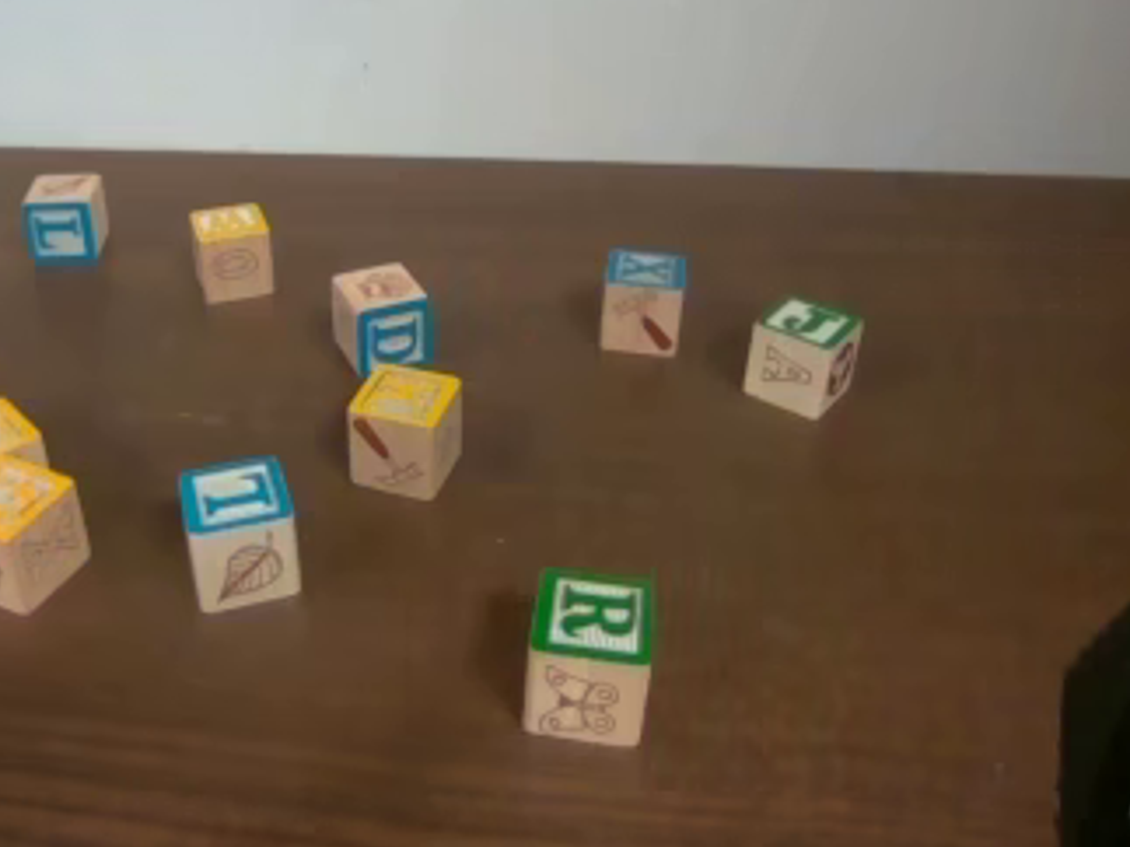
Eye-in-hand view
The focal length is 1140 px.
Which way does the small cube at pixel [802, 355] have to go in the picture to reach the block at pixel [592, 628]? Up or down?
down
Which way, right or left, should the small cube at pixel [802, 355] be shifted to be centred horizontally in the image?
left
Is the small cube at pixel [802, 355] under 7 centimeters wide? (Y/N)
Y
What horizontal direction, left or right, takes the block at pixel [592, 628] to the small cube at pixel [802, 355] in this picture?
right
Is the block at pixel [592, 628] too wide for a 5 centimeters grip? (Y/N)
N
